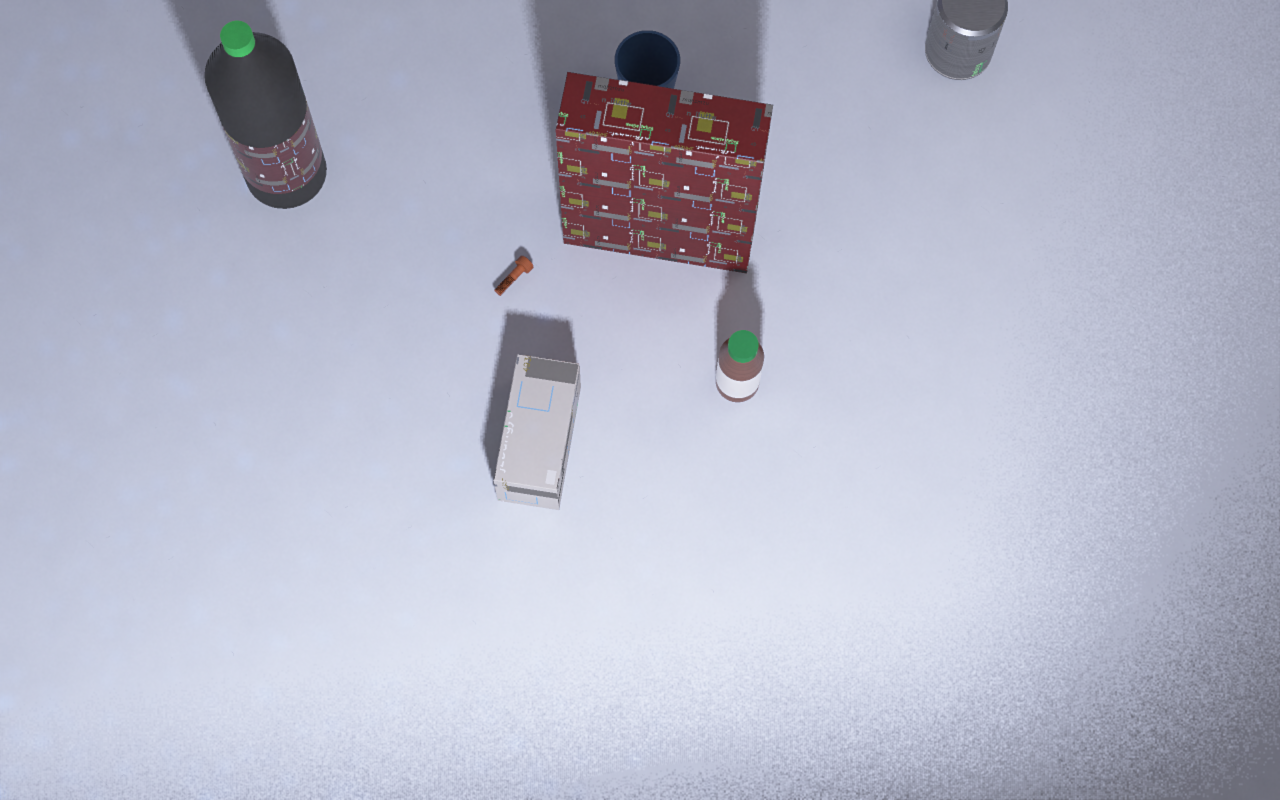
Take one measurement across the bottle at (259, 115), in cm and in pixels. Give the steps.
Real size ≈ 8.5 cm
Endpoints: (223, 127), (305, 100)
Size in the image = √((305 − 223)² + (127 − 100)²) = 86 px
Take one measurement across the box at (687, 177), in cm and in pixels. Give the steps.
Real size ≈ 19.8 cm
Endpoints: (557, 156), (760, 189)
Size in the image = √((760 − 557)² + (189 − 156)²) = 206 px
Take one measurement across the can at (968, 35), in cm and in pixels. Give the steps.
Real size ≈ 7.3 cm
Endpoints: (930, 25), (996, 44)
Size in the image = √((996 − 930)² + (44 − 25)²) = 69 px
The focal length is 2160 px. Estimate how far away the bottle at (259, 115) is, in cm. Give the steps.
Depth = focal length × real size / size in the image = 2160 × 8.5 / 86 = 213.5 cm
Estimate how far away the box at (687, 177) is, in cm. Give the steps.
Depth = focal length × real size / size in the image = 2160 × 19.8 / 206 = 207.6 cm
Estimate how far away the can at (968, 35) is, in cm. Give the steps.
Depth = focal length × real size / size in the image = 2160 × 7.3 / 69 = 228.5 cm
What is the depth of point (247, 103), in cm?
206.7
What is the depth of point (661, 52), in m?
2.266
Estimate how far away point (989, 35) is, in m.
2.255
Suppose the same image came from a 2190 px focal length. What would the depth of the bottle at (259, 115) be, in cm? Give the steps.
Depth = focal length × real size / size in the image = 2190 × 8.5 / 86 = 216.5 cm
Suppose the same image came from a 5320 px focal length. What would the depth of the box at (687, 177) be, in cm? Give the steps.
Depth = focal length × real size / size in the image = 5320 × 19.8 / 206 = 511.3 cm
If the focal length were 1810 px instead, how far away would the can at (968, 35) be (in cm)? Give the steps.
Depth = focal length × real size / size in the image = 1810 × 7.3 / 69 = 191.5 cm
